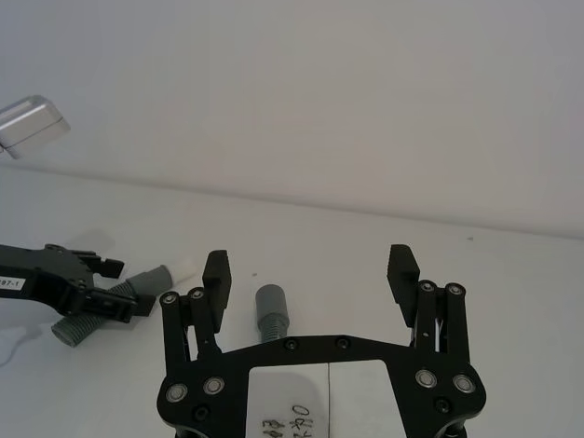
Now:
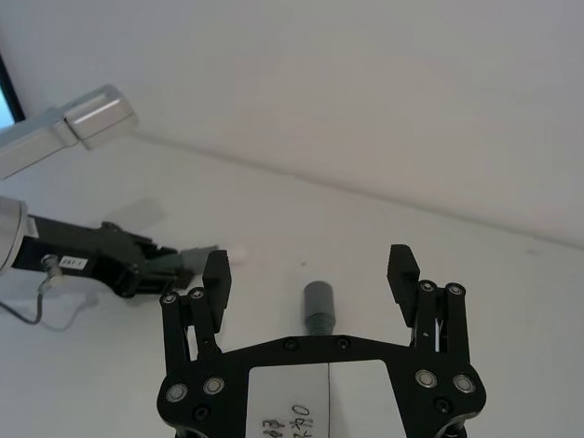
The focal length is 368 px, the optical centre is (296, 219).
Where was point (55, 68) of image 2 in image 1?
out of view
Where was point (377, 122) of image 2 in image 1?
[317, 132]
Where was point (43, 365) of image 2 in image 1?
out of view
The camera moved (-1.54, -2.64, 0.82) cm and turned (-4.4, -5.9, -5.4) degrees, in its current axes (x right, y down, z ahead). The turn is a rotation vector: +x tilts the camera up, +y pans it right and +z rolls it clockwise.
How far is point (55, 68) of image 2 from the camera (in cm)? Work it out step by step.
Same point in image 1: out of view, so can't triangulate
Depth by eye: about 66.0 cm
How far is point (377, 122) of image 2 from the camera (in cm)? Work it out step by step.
Same point in image 1: (317, 132)
Lens distortion: small
Without the rotation = (317, 132) rotated by (4.4, 5.9, 5.4) degrees = (366, 105)
Shift in y = 105 - 122 = -17 px
Pixels from centre = 105 - 219 = -114 px
Depth = (focal length * move down - pixels from centre * move ahead) / shift = (368 * (-2.64) - (-114) * 0.82) / (-17) = (-971.52 - (-93.48)) / (-17) = -878.04 / (-17) = 51.6 cm
